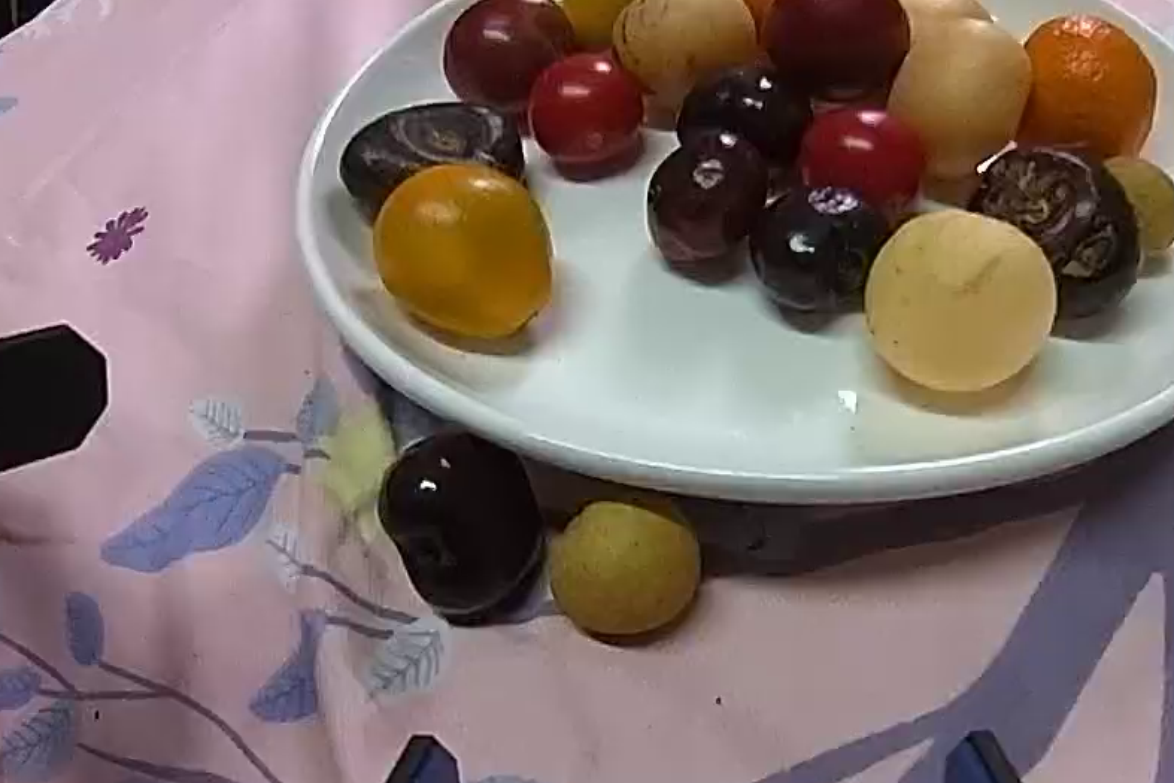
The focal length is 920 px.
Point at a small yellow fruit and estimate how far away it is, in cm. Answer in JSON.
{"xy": [624, 570], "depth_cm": 15.6}
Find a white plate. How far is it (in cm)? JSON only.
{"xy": [664, 381], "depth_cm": 19.6}
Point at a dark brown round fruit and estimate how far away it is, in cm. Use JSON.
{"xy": [1062, 200], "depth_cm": 18.5}
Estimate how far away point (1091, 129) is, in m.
0.205
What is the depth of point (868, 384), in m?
0.193
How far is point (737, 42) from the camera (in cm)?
22.7
